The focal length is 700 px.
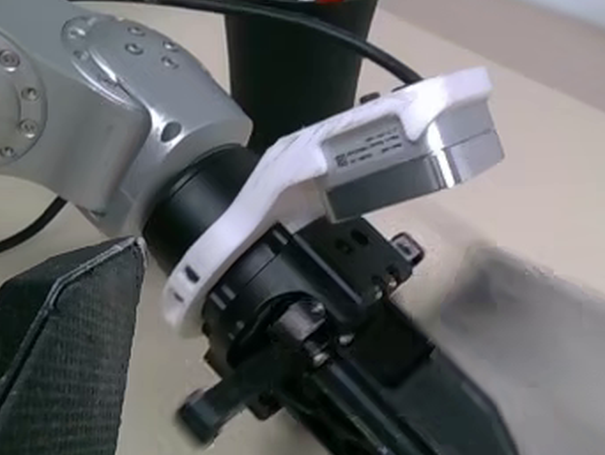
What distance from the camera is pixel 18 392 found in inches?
2.51

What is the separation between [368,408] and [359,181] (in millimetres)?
57

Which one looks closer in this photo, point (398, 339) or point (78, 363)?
point (78, 363)

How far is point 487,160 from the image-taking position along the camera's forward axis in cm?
16.6

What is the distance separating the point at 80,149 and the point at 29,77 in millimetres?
25

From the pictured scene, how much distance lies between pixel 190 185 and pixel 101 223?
37 millimetres

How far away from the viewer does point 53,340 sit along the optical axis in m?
0.071

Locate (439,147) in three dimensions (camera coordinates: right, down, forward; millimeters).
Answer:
(31, -18, 155)

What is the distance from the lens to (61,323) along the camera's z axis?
0.073m

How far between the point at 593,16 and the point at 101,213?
2.132 ft

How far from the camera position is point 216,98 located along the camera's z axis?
21.6 cm

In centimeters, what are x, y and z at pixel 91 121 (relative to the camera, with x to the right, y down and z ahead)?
(-6.0, -3.0, 20.0)

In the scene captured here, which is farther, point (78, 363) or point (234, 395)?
point (234, 395)

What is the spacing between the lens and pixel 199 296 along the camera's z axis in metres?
0.188

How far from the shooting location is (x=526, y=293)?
0.309m

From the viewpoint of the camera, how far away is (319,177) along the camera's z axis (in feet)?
0.559

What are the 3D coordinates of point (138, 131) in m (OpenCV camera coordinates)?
(-0.047, -0.027, 0.201)

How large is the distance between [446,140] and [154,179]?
9.1cm

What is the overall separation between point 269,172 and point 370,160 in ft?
0.090

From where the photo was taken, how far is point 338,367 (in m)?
0.179
